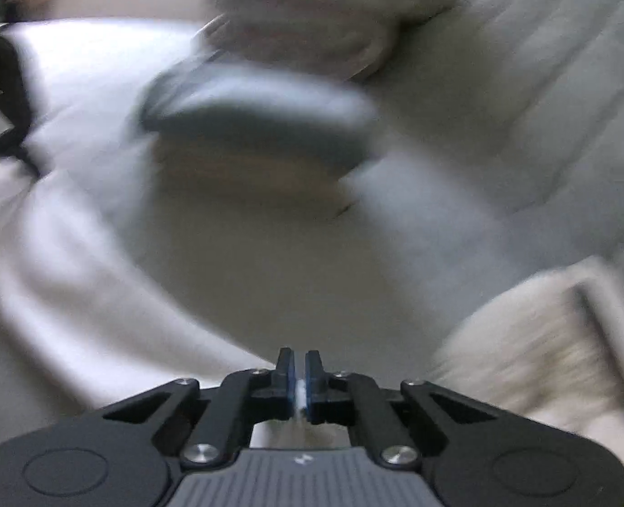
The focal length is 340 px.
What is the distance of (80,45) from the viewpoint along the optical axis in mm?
623

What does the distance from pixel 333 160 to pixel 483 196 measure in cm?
28.6

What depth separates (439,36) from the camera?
68.6cm

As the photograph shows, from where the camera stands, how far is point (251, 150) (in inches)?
10.23

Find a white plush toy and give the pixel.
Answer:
(548,351)

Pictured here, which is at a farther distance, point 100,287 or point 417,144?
point 417,144

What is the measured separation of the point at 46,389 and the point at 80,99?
0.433 metres

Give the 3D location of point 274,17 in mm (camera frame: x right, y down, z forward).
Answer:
(-87, -590, 690)

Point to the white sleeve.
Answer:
[72,301]

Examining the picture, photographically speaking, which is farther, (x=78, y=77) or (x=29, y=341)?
(x=78, y=77)

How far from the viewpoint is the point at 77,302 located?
0.473 feet

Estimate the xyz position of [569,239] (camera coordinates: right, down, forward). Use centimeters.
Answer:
(32.5, -2.4, 33.7)

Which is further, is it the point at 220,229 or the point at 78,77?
the point at 78,77

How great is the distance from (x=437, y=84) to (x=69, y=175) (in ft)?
2.322

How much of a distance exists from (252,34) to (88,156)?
640 millimetres

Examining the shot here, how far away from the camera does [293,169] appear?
0.279m

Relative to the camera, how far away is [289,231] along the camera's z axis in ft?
0.922

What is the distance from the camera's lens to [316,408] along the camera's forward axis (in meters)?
0.087

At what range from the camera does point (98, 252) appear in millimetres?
171
